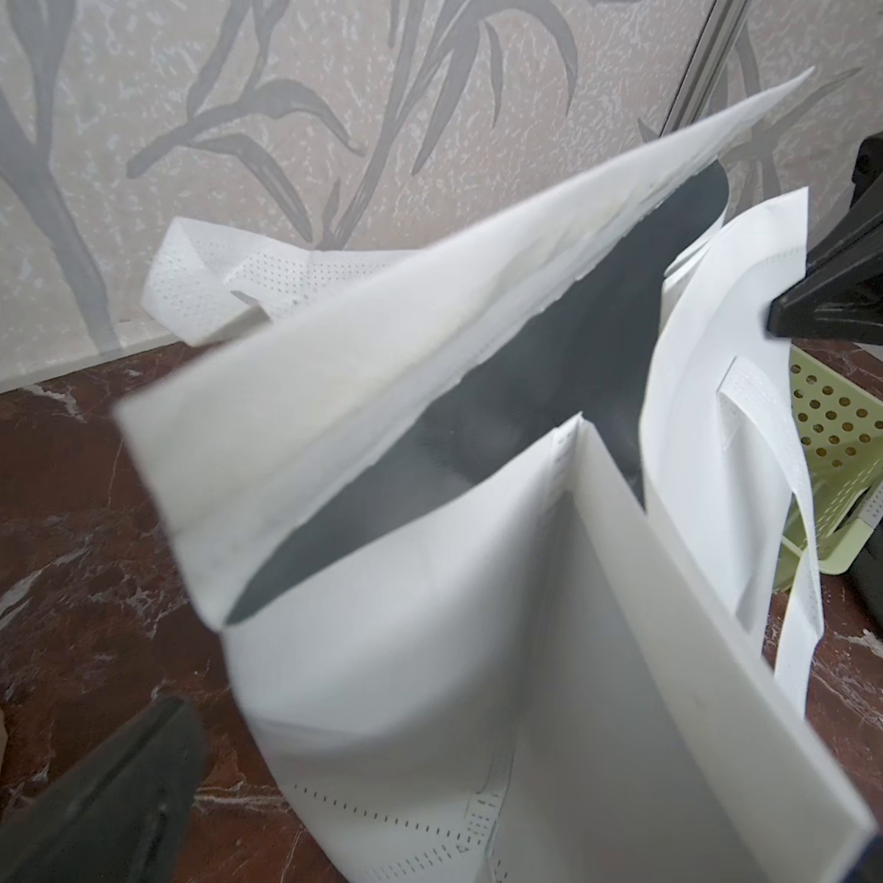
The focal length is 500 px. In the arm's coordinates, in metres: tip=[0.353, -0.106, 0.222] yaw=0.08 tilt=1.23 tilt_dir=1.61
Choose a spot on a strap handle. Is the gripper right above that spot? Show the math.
Strap handle: pixel (748, 391)
Spot straight below the gripper: (382, 852)
Gap right in the image: about 0.129 m
Gap up in the image: about 0.119 m
Image right, in the arm's axes = (cos(yaw), sin(yaw)) = (cos(0.08), sin(0.08)) = (0.997, 0.080)
Image up, in the arm's axes = (-sin(yaw), cos(yaw)) = (-0.080, 0.997)
Move = gap right * image right + gap up * image up = 0.129 * (0.997, 0.080) + 0.119 * (-0.080, 0.997) = (0.119, 0.129) m
New position = tip + move = (0.353, -0.106) + (0.119, 0.129) = (0.472, 0.023) m
Length of the move = sqrt(0.119^2 + 0.129^2) = 0.176 m
Lined up (within 0.02 m)? 0.176 >= 0.02, so no
